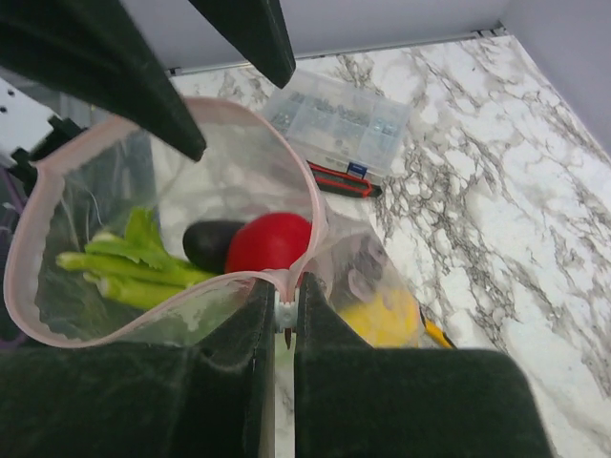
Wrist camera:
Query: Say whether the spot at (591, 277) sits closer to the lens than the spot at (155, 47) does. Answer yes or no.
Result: Yes.
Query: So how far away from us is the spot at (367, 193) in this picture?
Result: 52.5 cm.
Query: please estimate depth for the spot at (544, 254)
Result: 52.1 cm.
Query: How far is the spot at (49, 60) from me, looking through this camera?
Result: 12.0 cm.
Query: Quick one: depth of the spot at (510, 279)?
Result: 50.1 cm.
